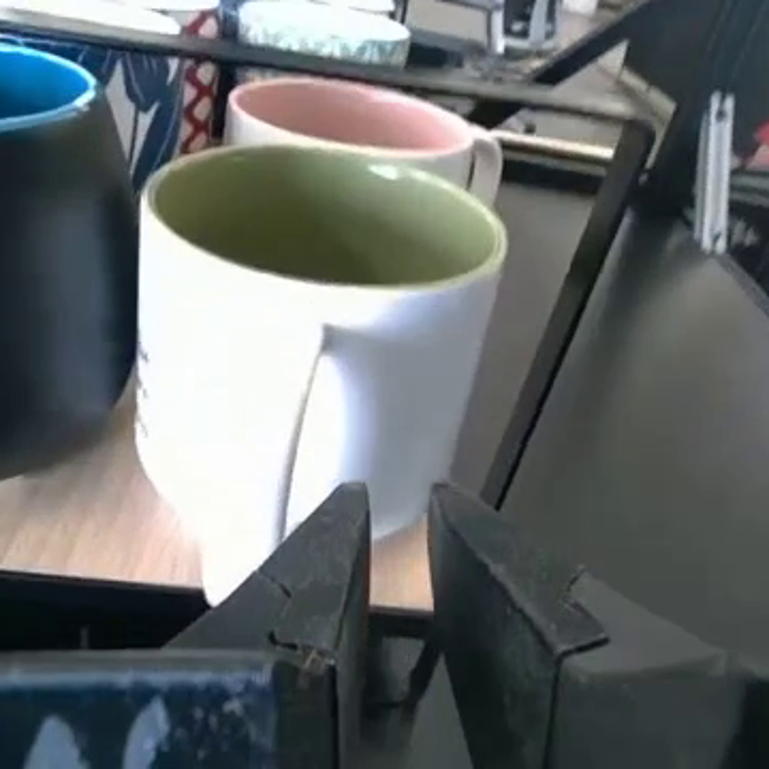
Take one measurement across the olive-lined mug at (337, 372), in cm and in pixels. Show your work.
Actual size ≈ 8.2 cm
Opposite edges: (140, 370), (473, 374)
Size in the image = √((473 - 140)² + (374 - 370)²) = 333 px
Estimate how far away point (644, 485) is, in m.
0.32
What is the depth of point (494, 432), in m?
0.33
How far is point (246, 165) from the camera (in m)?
0.19
